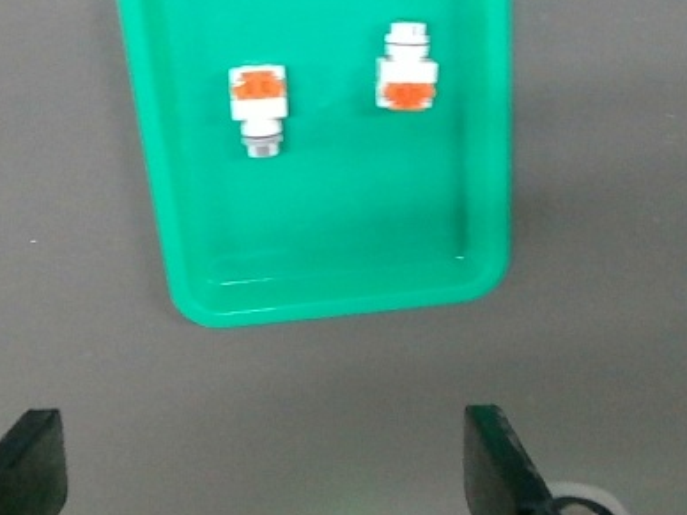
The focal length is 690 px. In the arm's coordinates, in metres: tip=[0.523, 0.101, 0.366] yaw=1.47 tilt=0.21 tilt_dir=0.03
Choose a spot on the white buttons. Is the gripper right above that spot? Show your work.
White buttons: at (254, 108)
Spot straight below the gripper: (280, 135)
Offset right in the image ≈ -0.018 m
Offset up in the image ≈ 0.021 m
Image right, in the arm's axes = (cos(yaw), sin(yaw)) = (cos(1.47), sin(1.47)) = (0.101, 0.995)
Image up, in the arm's axes = (-sin(yaw), cos(yaw)) = (-0.995, 0.101)
Move = offset right × image right + offset up × image up = -0.018 × (0.101, 0.995) + 0.021 × (-0.995, 0.101) = (-0.023, -0.016) m
Goal = tip + move = (0.523, 0.101) + (-0.023, -0.016) = (0.500, 0.085) m
Length of the move = √((-0.023)² + (-0.016)²) = 0.028 m
Lined up (within 0.02 m)? 0.028 ≥ 0.02, so no
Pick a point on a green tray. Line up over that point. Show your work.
Green tray: at (323, 238)
Spot straight below the gripper: (280, 135)
Offset right in the image ≈ 0.030 m
Offset up in the image ≈ -0.090 m
Image right, in the arm's axes = (cos(yaw), sin(yaw)) = (cos(1.47), sin(1.47)) = (0.101, 0.995)
Image up, in the arm's axes = (-sin(yaw), cos(yaw)) = (-0.995, 0.101)
Move = offset right × image right + offset up × image up = 0.030 × (0.101, 0.995) + (-0.090) × (-0.995, 0.101) = (0.093, 0.021) m
Goal = tip + move = (0.523, 0.101) + (0.093, 0.021) = (0.616, 0.122) m
Length of the move = √(0.093² + 0.021²) = 0.095 m
Lined up to begin with (within 0.02 m)? 0.095 ≥ 0.02, so no
